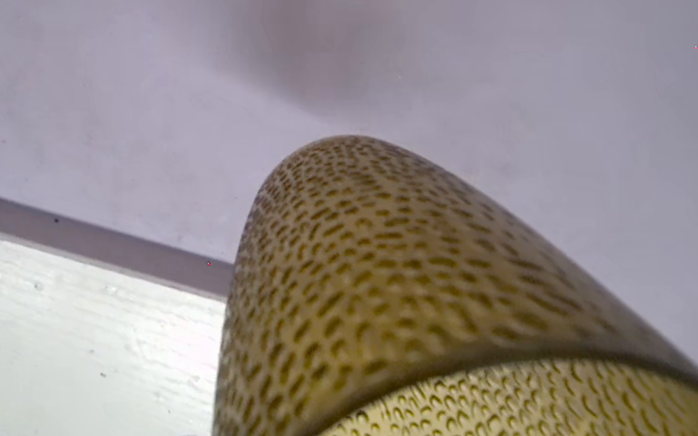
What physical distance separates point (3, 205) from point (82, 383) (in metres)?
0.08

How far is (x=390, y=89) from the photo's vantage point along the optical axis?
0.775 ft

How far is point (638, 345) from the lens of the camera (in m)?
0.08

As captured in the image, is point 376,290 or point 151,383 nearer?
point 376,290

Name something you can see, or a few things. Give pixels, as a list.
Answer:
- brown glass [478,390]

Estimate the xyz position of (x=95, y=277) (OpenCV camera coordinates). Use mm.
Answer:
(-103, 23, 238)

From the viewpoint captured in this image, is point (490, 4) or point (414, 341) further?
point (490, 4)

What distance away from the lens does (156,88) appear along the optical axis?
217 mm

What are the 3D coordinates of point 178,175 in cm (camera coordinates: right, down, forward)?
(-6.6, -1.5, 22.9)

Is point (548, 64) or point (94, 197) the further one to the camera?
point (548, 64)

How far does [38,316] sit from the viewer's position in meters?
0.24

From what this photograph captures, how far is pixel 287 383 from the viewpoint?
8.0 cm

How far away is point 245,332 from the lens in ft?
0.32

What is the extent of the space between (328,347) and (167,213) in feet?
0.55

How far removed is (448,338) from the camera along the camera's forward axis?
0.08 m

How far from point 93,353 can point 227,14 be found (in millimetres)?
141

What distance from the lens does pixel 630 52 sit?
0.25 metres

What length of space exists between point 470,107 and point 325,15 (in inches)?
2.54
